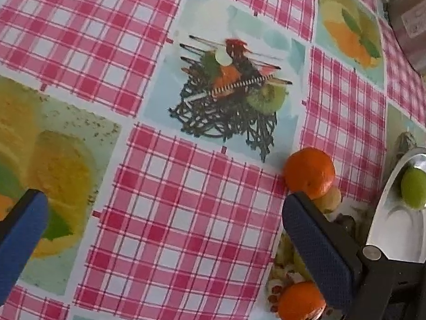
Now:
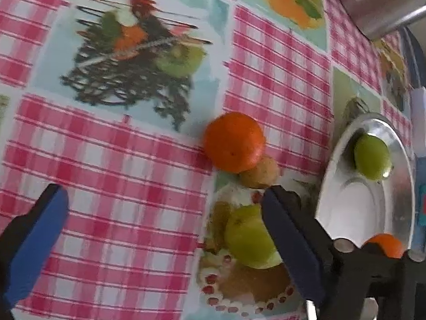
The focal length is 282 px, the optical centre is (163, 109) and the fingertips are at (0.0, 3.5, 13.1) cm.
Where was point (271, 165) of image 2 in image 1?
[336, 194]
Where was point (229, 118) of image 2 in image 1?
[307, 153]
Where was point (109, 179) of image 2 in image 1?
[206, 201]
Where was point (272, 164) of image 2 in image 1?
[337, 193]
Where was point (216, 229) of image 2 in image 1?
[286, 246]
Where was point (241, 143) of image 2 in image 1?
[316, 175]
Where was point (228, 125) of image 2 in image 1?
[306, 159]
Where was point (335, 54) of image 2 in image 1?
[390, 91]
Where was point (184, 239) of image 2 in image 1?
[259, 254]
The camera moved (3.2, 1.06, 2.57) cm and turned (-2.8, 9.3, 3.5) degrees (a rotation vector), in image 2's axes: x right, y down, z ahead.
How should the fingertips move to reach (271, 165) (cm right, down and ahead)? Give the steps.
Match in image 1: (336, 194)
Lens distortion: too large to triangulate
Depth ~ 16.7 cm
Right of the camera ~ 6.8 cm
Down from the camera ~ 3.6 cm
From the fingertips = (right, down, depth) - fingertips = (6.8, 3.6, 16.7) - (0.0, 3.5, 13.1) = (6.8, 0.1, 3.6) cm
Would the fingertips close on that exact spot? no
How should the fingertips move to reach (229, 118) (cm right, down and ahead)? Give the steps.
Match in image 1: (307, 153)
Lens distortion: too large to triangulate
Depth ~ 15.5 cm
Right of the camera = (x - centre x) * depth / focal length = (229 - 163) * 15.5 / 282 = 3.6 cm
Down from the camera = (y - centre y) * depth / focal length = (118 - 109) * 15.5 / 282 = 0.5 cm
From the fingertips = (right, down, depth) - fingertips = (3.6, 0.5, 15.5) - (0.0, 3.5, 13.1) = (3.6, -3.0, 2.4) cm
Would the fingertips close on that exact spot? no
